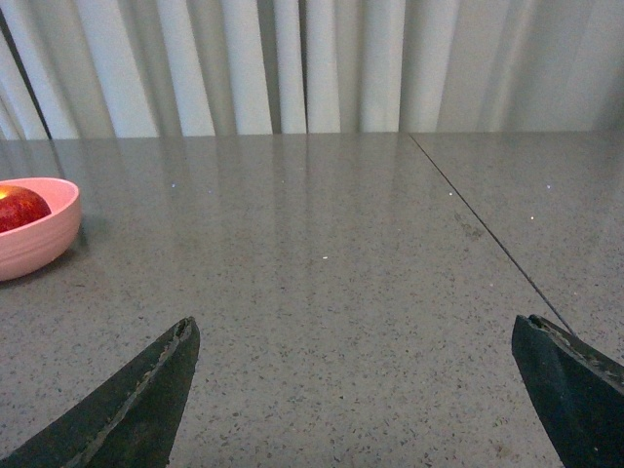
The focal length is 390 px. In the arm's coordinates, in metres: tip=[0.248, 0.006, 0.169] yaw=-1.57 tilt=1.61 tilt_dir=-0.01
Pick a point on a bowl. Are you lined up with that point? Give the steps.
Bowl: at (34, 239)
Spot straight below the gripper: below the picture
Gap right in the picture ≈ -0.234 m
Gap up in the picture ≈ 0.196 m
Picture right, in the arm's axes = (cos(yaw), sin(yaw)) = (cos(-1.57), sin(-1.57)) = (0.001, -1.000)
Picture up, in the arm's axes = (-sin(yaw), cos(yaw)) = (1.000, 0.001)
Move = gap right * picture right + gap up * picture up = -0.234 * (0.001, -1.000) + 0.196 * (1.000, 0.001) = (0.196, 0.234) m
New position = tip + move = (0.248, 0.006) + (0.196, 0.234) = (0.444, 0.240) m
Distance to move = sqrt(0.196^2 + 0.234^2) = 0.305 m
Lined up (within 0.02 m)? 0.305 >= 0.02, so no
